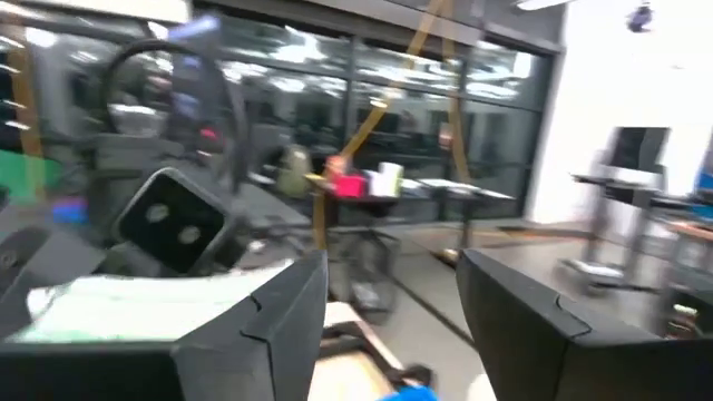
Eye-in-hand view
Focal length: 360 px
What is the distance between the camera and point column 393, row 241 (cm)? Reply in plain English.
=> In camera coordinates, point column 393, row 241 has a depth of 367.3 cm.
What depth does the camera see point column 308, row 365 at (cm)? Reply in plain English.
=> The camera sees point column 308, row 365 at a depth of 8.2 cm.
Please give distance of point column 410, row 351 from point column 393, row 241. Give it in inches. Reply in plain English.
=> In the real scene, point column 410, row 351 and point column 393, row 241 are separated by 65.8 in, point to point.
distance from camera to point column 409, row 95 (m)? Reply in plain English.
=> Measured from the camera, point column 409, row 95 is 3.933 m away.
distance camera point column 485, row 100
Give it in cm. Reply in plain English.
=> Point column 485, row 100 lies at roughly 437.3 cm from the camera.
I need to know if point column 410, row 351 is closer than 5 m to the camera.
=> Yep.
